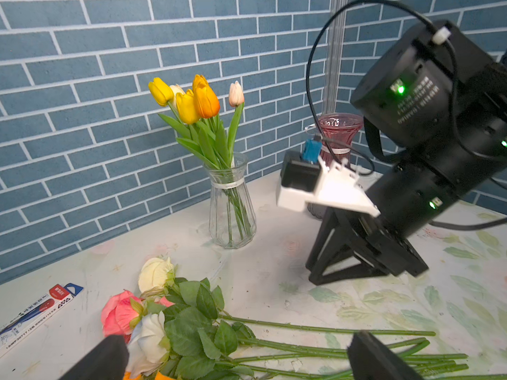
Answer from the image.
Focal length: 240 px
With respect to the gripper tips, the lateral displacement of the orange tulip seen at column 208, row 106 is 4.2 centimetres to the left.
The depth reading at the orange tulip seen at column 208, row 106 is 34.6 centimetres.
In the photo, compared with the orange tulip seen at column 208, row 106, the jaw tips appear lower.
